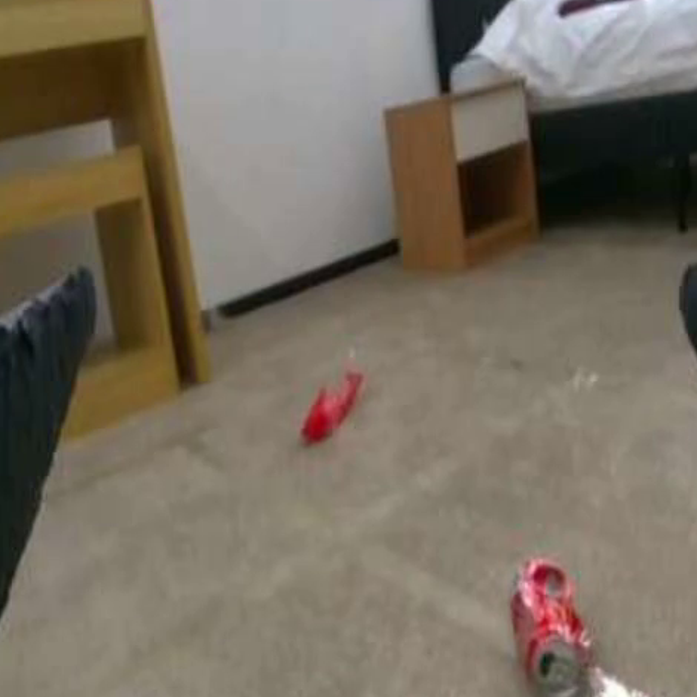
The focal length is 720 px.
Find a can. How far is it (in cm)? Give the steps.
Pixel: (552, 636)
Endpoints: (515, 635), (584, 623)
Size in pixels = sqrt((584 - 515)**2 + (635 - 623)**2) = 70 px
Real size ~ 7.0 cm
Distance = focal length * real size / size in pixels = 720 * 7.0 / 70 = 72.0 cm
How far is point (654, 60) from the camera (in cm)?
222.0
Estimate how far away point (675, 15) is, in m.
2.174
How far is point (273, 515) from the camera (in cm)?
118.4
